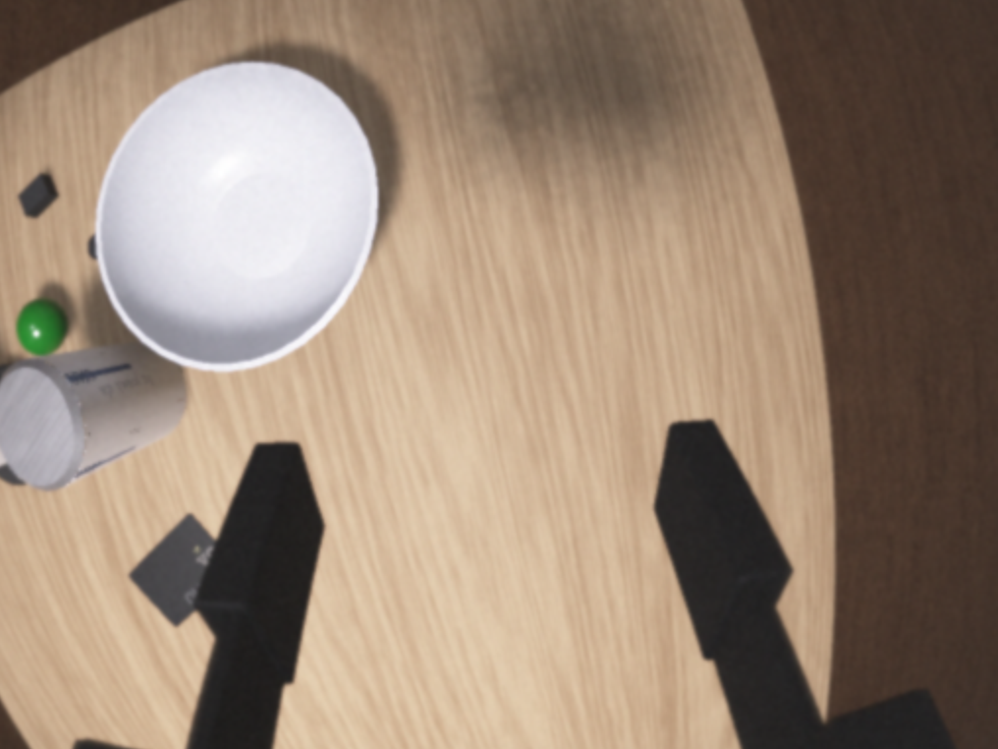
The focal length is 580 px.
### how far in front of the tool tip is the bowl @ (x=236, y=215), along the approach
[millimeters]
261 mm

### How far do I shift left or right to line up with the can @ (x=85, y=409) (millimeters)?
left 186 mm

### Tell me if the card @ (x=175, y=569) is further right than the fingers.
no

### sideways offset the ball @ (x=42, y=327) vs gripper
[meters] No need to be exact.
left 0.28 m

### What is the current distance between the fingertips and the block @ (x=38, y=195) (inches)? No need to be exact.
16 in

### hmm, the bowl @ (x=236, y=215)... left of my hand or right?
left

